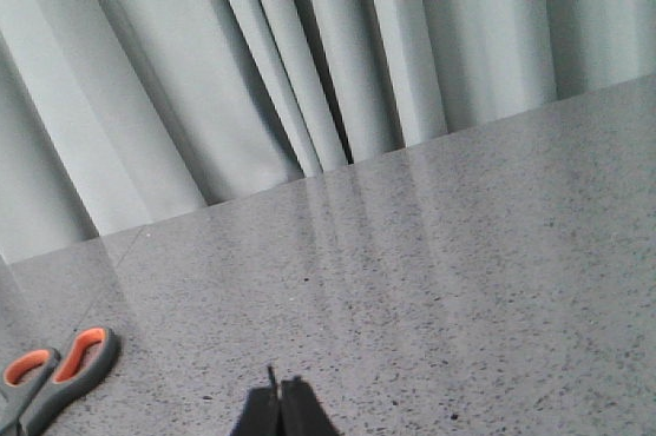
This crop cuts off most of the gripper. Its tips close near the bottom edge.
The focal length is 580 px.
Q1. How far left or right should I steer the arm to line up with the scissors at (38, 385)? Use centimeters. Format: JSON Positive means right.
A1. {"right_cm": -14.5}

